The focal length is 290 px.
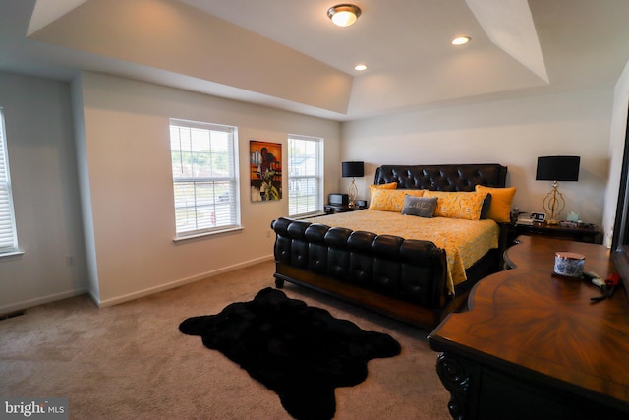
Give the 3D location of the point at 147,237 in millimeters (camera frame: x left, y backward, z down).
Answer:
(1914, -3383, 316)

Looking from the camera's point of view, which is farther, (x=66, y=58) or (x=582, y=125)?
(x=582, y=125)

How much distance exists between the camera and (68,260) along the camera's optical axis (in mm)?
3307

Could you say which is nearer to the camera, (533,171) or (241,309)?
(241,309)

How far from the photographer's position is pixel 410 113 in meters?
4.98

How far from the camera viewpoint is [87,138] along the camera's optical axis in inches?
114

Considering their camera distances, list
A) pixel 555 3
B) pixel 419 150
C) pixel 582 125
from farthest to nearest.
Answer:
pixel 419 150 > pixel 582 125 > pixel 555 3

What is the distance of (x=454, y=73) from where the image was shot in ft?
12.2

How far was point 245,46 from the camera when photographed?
3.09m

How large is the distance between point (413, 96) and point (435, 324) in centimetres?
321

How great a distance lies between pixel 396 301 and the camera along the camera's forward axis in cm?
260

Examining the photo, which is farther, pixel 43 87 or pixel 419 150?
pixel 419 150

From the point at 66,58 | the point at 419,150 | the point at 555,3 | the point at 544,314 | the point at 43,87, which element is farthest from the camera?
the point at 419,150

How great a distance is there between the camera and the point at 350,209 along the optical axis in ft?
17.4

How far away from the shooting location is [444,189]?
4.52 m

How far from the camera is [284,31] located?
2.97 metres

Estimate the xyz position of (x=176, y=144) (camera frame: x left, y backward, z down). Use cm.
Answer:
(169, -359, -80)

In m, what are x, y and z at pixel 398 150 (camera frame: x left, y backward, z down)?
(-1.48, -5.19, -1.06)

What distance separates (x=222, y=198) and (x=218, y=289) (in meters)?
1.28

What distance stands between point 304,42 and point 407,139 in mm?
2593

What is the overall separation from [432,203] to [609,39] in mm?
2215

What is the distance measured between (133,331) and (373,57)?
3901mm

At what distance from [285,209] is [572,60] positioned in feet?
12.6
